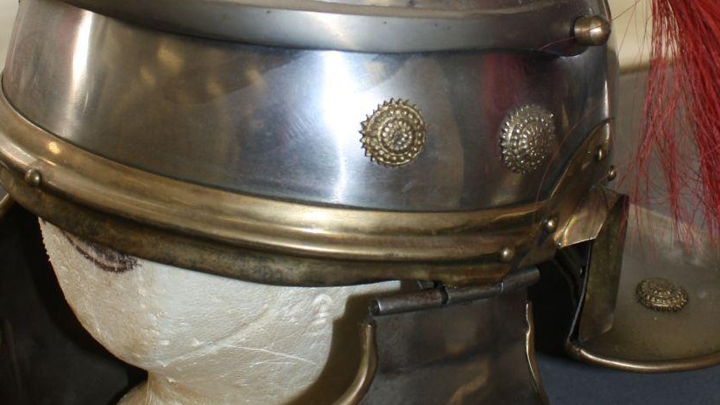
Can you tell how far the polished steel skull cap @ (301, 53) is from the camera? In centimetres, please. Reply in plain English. About 70.0 cm from the camera.
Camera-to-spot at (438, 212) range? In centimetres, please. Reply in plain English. About 72.3 cm from the camera.
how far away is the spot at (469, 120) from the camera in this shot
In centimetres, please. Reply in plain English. Looks like 72.2 cm.
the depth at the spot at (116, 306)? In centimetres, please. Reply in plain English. Roughly 75.9 cm.
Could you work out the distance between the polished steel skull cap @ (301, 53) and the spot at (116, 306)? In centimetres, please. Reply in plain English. It comes to 12.7 cm.
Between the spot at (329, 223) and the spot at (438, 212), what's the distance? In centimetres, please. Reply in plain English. I get 3.9 cm.
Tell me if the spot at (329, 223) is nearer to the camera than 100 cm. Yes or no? yes
